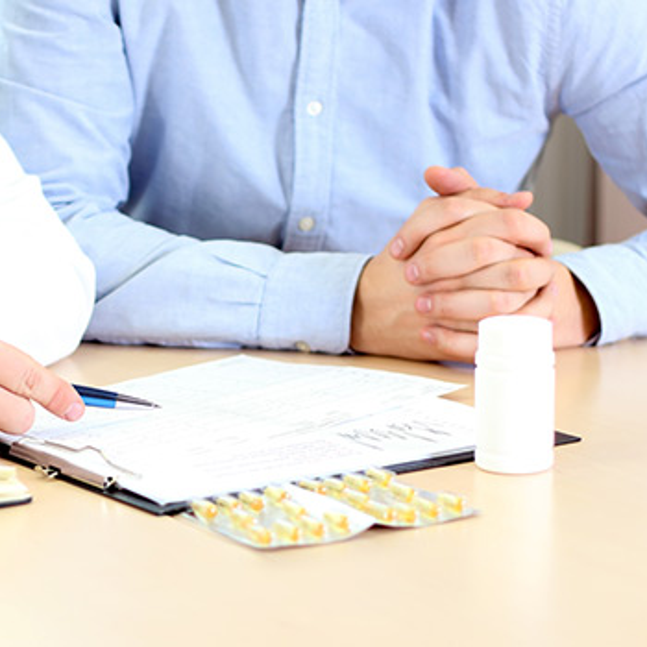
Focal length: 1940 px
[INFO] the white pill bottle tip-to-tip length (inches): 3
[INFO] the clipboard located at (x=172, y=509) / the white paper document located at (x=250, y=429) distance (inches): 6
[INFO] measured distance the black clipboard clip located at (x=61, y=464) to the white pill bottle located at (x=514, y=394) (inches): 10
